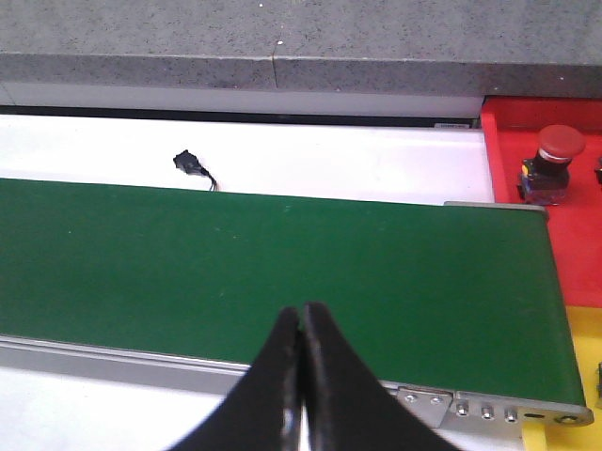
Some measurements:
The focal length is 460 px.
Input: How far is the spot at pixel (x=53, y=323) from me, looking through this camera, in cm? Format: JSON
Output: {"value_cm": 33.4}
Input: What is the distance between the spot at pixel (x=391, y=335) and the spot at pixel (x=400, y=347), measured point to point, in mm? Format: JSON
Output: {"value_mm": 9}
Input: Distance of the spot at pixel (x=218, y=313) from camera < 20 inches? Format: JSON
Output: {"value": true}
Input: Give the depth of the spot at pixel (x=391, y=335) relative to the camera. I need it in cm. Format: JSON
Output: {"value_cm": 30.5}
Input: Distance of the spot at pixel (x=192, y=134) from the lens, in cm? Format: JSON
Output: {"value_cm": 55.3}
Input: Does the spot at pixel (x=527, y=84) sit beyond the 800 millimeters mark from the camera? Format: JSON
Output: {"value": false}
